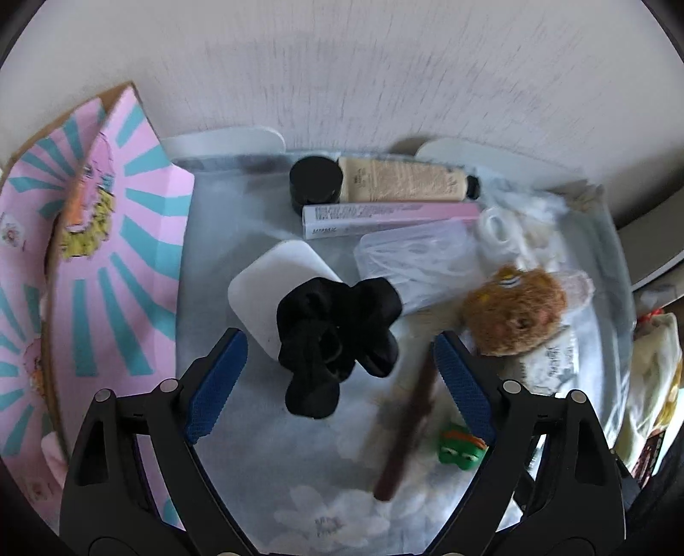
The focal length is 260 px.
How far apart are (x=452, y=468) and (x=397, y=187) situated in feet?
0.706

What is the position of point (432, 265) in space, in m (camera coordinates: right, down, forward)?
(0.066, -0.009, 0.176)

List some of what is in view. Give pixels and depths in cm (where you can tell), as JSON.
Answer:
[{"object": "black scrunchie", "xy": [338, 343], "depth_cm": 13.2}, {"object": "white rounded case", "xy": [273, 291], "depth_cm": 14.8}, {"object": "beige tube", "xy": [407, 184], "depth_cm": 18.2}, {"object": "pink-and-teal patterned box", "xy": [107, 264]}, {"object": "black jar", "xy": [317, 184]}, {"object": "clear plastic box", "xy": [411, 261]}]

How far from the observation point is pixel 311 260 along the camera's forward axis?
154 millimetres

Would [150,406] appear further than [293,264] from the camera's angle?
No

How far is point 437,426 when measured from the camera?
0.492 ft

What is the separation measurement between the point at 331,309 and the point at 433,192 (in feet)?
0.400

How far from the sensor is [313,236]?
0.181m

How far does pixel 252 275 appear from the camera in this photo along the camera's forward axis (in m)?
0.150

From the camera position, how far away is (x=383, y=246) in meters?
0.176

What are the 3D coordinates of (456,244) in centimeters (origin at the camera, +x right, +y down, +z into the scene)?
(8.8, -2.5, 18.2)

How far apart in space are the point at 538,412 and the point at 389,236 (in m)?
0.143

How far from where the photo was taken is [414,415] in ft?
0.503

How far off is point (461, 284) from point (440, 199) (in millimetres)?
68

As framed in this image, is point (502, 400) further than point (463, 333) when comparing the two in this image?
No

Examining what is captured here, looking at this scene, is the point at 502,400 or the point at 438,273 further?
the point at 438,273

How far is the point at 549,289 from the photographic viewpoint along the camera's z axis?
0.407 ft

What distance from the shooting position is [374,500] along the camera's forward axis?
136 millimetres
